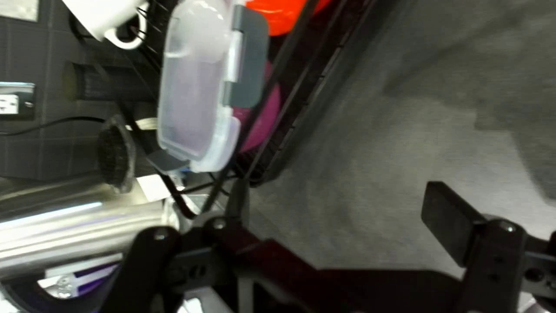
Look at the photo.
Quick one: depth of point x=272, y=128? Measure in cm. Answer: about 28.1 cm
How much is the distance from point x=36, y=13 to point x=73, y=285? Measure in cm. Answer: about 42.0 cm
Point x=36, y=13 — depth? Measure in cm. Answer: about 45.1 cm
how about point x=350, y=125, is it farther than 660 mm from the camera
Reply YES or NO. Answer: NO
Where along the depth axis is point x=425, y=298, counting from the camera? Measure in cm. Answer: about 8.3 cm
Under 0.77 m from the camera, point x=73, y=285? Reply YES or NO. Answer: YES
